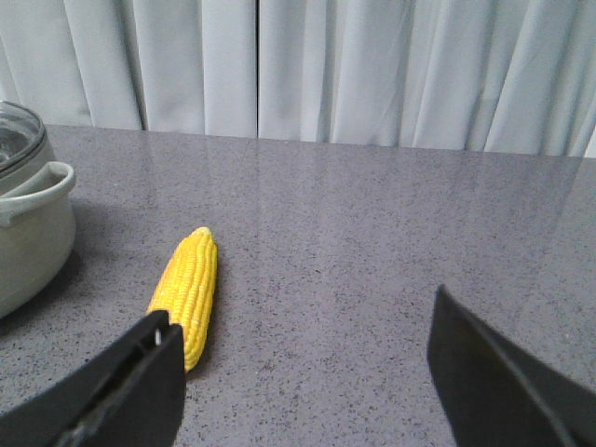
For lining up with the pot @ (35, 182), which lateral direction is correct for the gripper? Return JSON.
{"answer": "left"}
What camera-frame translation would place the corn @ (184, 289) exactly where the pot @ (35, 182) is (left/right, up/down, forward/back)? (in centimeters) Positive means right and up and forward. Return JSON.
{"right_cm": -12.0, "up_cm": 8.8, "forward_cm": -0.5}
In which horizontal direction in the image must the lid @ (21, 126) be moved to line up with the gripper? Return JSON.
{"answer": "right"}
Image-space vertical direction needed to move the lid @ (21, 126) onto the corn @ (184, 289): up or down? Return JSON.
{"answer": "down"}
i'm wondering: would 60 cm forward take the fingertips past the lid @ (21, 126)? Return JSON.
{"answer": true}
